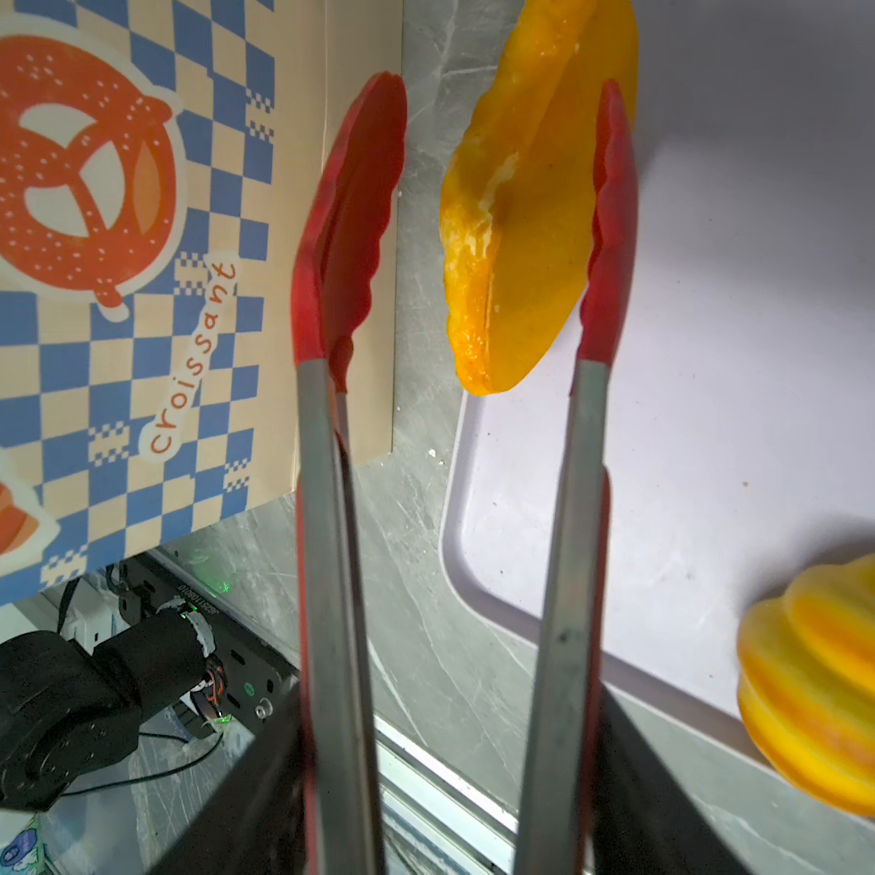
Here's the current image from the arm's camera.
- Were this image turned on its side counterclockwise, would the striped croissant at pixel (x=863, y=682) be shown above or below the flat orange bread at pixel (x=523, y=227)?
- Above.
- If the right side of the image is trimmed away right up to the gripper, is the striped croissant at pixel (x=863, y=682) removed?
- Yes.
